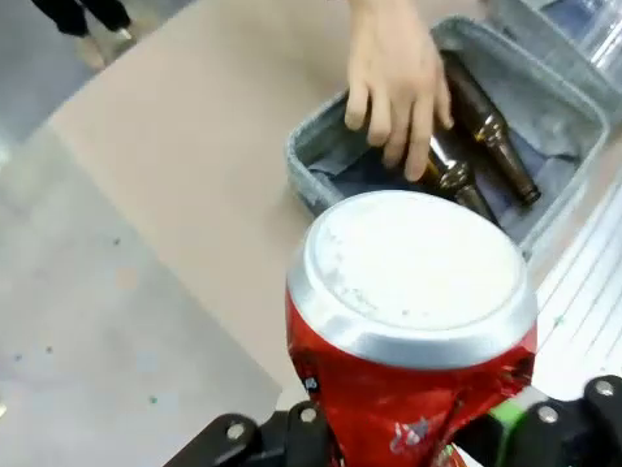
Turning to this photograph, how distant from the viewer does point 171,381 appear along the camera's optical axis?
1232 mm

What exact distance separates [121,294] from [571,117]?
4.129 ft

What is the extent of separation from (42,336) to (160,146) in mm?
1087

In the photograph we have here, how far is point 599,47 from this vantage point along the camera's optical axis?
529mm

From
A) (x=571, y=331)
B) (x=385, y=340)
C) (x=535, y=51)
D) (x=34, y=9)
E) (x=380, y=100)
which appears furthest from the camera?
(x=34, y=9)

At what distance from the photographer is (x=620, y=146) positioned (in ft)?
1.709

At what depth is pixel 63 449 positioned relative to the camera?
1.152 metres

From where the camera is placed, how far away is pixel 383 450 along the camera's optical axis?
0.309 ft

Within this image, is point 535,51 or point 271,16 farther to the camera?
point 271,16

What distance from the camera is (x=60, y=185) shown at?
1476 mm

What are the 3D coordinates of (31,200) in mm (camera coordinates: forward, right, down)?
(1459, -981, -115)

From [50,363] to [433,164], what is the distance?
4.245ft

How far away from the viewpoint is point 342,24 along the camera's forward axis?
58.8 centimetres

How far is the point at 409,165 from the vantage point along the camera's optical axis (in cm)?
42.9

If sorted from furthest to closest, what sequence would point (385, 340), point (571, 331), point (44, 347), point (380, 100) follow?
point (44, 347) → point (571, 331) → point (380, 100) → point (385, 340)

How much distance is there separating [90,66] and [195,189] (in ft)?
4.974

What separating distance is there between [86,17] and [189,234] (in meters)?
1.628

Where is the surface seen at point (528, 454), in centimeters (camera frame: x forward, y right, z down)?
(8.3, 4.5, 4.6)

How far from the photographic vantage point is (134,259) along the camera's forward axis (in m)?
1.369

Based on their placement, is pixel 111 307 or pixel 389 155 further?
pixel 111 307

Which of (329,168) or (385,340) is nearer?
(385,340)

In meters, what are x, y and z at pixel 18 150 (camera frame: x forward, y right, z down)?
(1.540, -1.110, -0.318)

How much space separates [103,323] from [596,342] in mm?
1257
